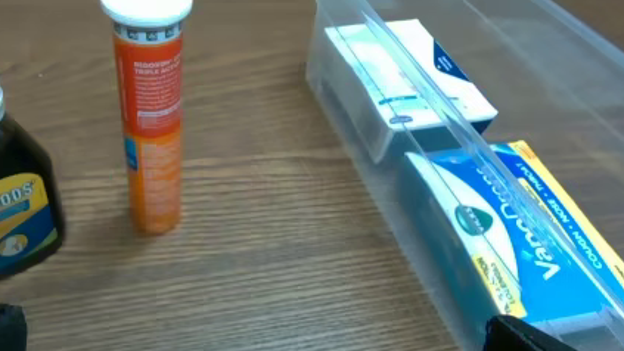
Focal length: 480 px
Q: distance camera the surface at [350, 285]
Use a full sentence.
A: The surface at [350, 285] sits 0.261m from the camera.
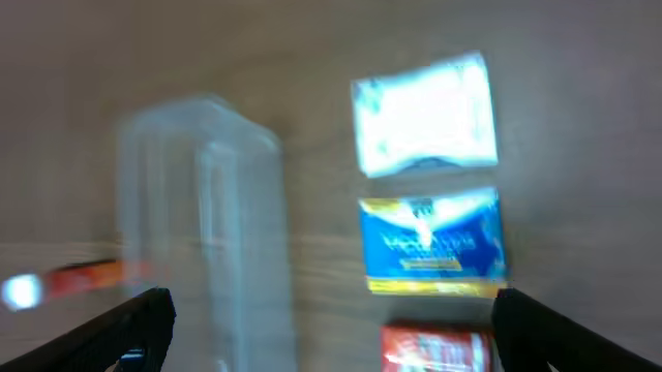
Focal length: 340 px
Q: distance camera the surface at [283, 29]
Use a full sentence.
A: The surface at [283, 29] sits 0.376m from the camera.
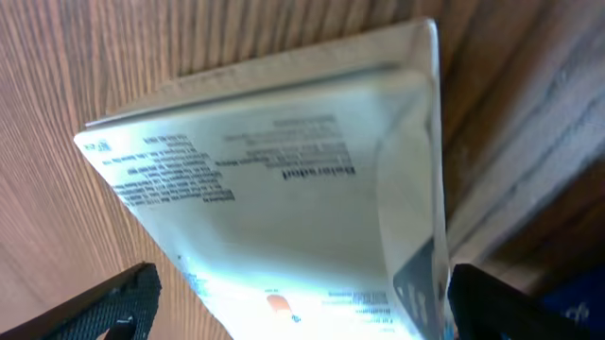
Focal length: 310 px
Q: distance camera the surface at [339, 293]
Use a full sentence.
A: The surface at [339, 293] sits 0.087m from the camera.
